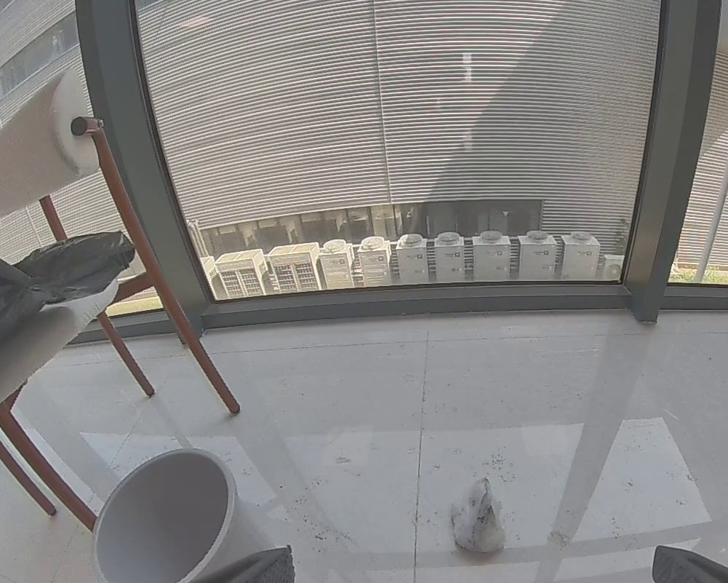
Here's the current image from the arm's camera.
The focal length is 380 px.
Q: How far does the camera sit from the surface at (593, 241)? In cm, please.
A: 101.0 centimetres
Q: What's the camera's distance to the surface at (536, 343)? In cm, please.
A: 94.5 centimetres
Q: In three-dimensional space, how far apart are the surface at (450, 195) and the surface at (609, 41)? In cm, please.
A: 59.7 centimetres
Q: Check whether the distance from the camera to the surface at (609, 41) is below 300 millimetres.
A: no
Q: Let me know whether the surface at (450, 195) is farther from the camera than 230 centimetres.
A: no
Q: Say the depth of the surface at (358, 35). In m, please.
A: 0.910 metres
